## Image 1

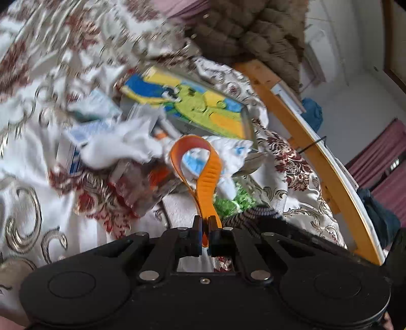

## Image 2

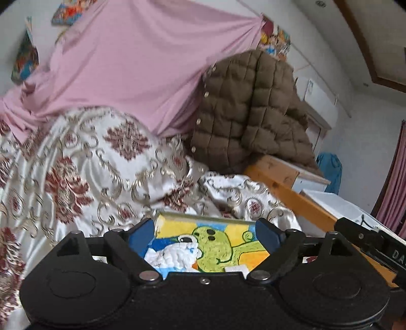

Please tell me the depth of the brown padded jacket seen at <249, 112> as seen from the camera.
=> About 81.2 cm.
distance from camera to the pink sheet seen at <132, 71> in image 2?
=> It's about 88.5 cm away.
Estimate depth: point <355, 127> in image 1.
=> That's 217.3 cm.
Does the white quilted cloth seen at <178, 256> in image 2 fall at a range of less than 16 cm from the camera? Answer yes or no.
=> no
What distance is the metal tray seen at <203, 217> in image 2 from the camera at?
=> Its depth is about 55.0 cm.
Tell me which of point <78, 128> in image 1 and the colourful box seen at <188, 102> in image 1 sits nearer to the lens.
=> The nearer one is point <78, 128> in image 1.
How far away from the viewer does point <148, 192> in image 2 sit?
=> Point <148, 192> in image 2 sits about 55.9 cm away.
